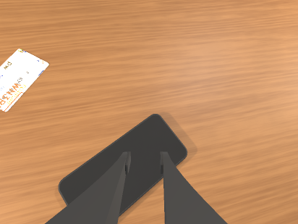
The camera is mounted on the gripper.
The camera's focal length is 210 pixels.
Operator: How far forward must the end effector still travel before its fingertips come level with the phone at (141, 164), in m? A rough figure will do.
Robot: 0.08 m
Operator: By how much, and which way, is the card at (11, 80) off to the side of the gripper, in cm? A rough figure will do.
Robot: 20 cm left
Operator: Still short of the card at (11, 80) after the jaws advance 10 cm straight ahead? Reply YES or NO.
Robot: YES
